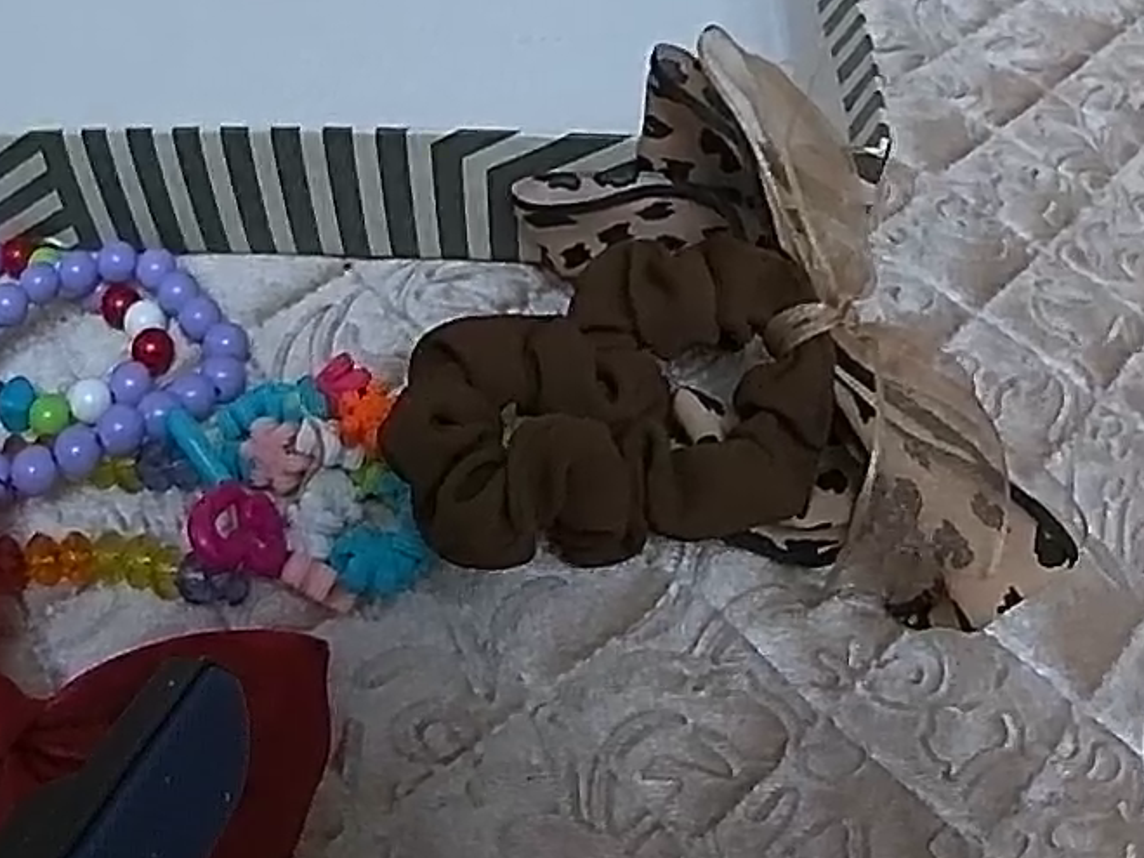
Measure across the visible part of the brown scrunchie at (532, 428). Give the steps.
Real span: about 7.7 cm
Edge pixels: (383, 455), (834, 353)
Span in the image = sqrt((834 - 383)^2 + (455 - 353)^2) = 462 px
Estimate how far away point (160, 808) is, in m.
0.085
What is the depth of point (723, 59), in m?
0.192
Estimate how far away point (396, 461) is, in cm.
15.6
